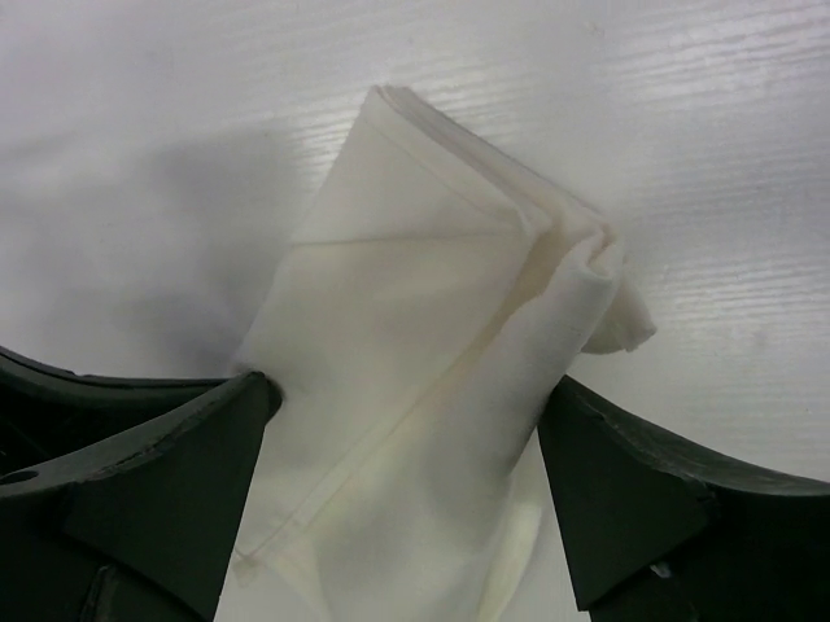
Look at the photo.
gripper tip distance to the white napkin at (445, 281):
0.059 m.
